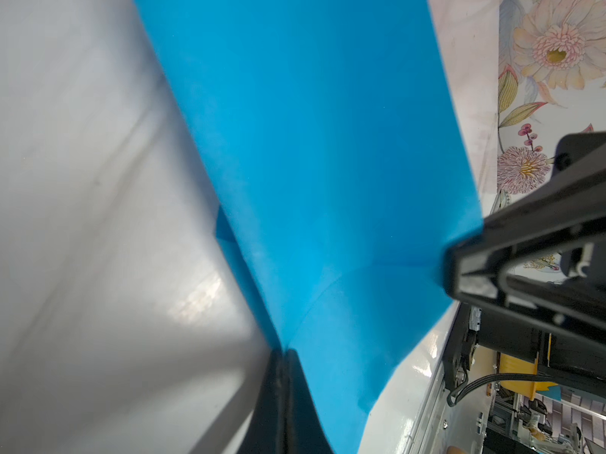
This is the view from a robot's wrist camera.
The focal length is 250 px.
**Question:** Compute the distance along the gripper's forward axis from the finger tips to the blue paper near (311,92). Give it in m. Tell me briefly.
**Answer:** Looks like 0.010 metres.

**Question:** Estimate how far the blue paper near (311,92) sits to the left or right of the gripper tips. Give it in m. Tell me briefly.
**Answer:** 0.008 metres to the right.

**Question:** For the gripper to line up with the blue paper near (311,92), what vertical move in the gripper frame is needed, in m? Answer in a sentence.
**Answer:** Nudge it 0.086 metres up.

